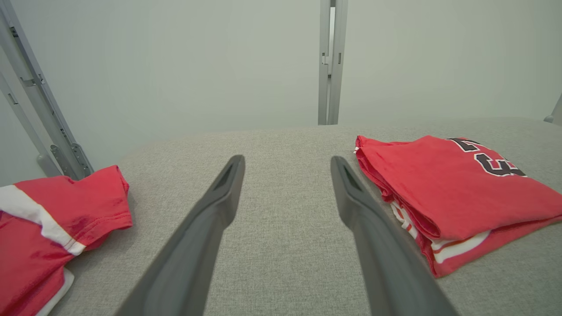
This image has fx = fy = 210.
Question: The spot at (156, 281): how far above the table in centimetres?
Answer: 16.3

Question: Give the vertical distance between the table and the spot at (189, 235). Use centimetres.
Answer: 16.2

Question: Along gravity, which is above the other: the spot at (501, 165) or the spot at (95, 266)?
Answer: spot at (501, 165)

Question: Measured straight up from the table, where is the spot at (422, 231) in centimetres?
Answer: 2.8

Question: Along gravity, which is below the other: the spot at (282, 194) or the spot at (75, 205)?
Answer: spot at (282, 194)

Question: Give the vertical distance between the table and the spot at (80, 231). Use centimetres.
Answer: 4.1

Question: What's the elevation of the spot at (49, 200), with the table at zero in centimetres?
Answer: 6.5

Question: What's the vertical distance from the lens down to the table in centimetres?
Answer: 21.6

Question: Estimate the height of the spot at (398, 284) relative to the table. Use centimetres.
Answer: 15.4

